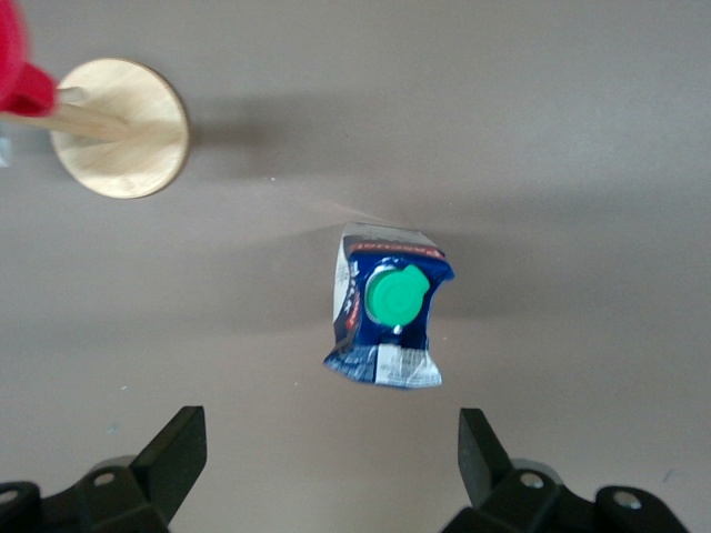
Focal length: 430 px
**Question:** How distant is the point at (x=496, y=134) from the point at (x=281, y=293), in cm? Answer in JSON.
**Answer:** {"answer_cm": 26.1}

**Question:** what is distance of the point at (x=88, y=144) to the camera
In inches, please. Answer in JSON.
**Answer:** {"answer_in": 15.6}

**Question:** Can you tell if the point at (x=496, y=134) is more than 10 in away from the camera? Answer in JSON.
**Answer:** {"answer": true}

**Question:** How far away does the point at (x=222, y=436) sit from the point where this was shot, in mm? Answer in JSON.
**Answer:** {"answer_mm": 472}

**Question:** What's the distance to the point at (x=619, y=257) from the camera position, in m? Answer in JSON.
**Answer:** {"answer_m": 0.435}

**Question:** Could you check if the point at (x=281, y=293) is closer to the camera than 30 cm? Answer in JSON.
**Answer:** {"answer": false}

